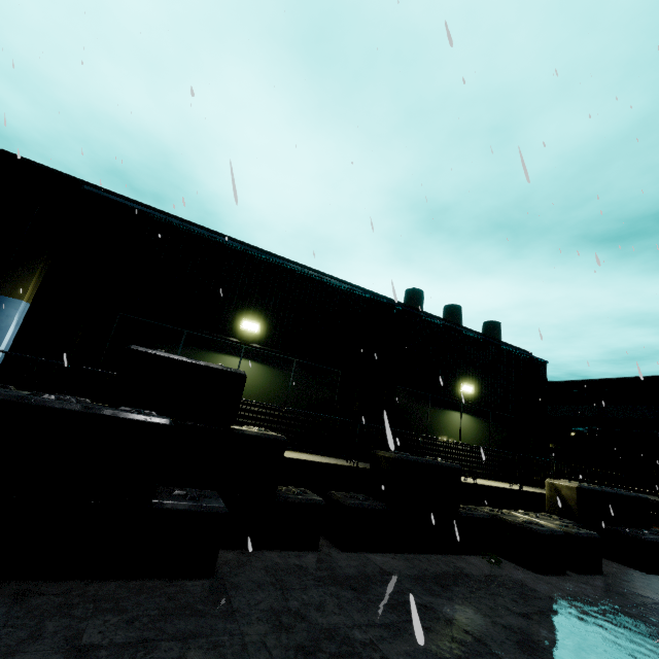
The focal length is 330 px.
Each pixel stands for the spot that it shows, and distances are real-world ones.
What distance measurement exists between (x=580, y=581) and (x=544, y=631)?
3580mm

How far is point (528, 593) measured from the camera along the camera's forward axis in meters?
5.67

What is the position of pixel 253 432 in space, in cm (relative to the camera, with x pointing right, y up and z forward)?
(-135, -184, 586)

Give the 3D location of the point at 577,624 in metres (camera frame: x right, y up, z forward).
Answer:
(3.62, -4.31, 4.81)

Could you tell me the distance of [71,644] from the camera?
2758 millimetres

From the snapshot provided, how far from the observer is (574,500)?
9.47 m

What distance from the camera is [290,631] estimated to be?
3.45m

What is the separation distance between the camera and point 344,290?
414 inches

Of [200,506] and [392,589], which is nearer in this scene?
[200,506]

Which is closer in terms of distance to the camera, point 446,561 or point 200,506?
point 200,506

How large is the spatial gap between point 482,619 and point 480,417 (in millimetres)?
8533

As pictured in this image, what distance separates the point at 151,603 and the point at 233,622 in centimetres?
90

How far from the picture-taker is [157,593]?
3707 mm

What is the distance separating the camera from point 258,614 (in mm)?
3660

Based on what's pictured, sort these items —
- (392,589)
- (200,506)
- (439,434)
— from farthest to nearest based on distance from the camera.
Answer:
(439,434)
(392,589)
(200,506)

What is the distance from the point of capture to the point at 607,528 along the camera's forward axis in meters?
9.44

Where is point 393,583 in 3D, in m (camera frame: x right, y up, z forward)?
(1.00, -3.94, 5.11)

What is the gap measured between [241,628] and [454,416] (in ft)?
32.4

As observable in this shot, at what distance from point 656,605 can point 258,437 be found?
8094 millimetres

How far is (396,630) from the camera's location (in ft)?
12.5

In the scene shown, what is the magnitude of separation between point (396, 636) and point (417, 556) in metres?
3.25

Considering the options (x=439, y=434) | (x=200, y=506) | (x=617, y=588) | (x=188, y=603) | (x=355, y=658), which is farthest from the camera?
(x=439, y=434)

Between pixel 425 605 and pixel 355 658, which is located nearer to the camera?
pixel 355 658
